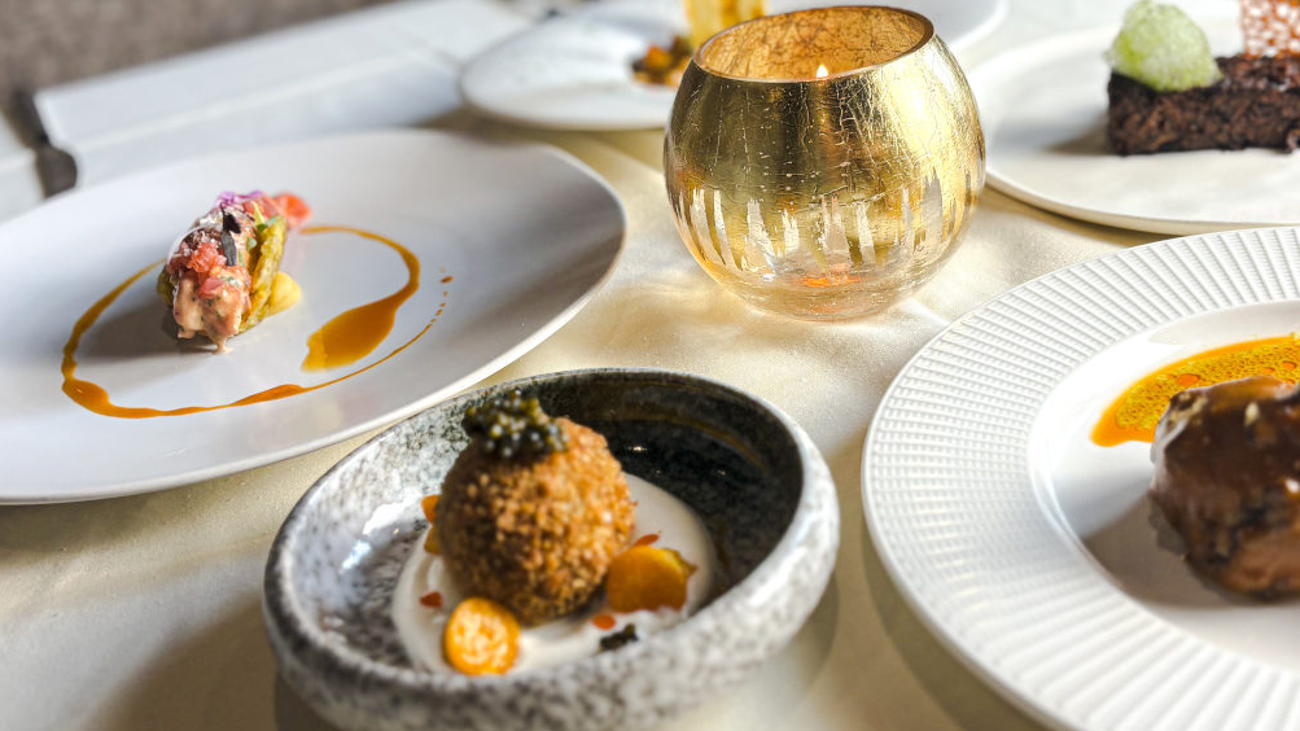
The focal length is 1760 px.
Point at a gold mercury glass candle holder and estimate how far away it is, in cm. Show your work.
Location: (823, 161)
Edges: (684, 239), (963, 78)
Size in pixels = sqrt((963 - 684)**2 + (239 - 78)**2) = 322 px
True size ~ 11.2 cm
Distance = focal length * true size / size in pixels = 1760 * 11.2 / 322 = 61.2 cm
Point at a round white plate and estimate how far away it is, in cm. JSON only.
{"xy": [1244, 182], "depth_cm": 72.1}
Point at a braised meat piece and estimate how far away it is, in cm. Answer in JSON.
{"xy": [1299, 438], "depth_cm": 48.0}
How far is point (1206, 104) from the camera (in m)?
0.753
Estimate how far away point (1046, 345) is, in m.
0.597
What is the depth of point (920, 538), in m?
0.503
